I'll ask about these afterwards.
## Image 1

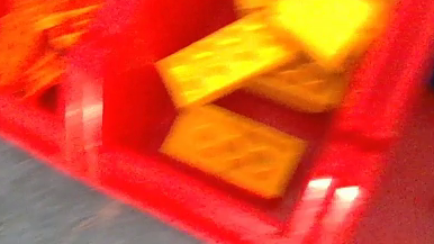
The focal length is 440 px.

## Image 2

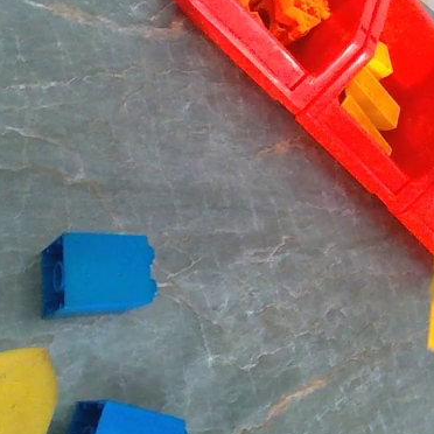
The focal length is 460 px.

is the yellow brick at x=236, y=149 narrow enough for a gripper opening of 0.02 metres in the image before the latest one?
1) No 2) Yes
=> 1
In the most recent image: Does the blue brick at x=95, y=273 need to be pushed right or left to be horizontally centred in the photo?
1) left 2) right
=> 2
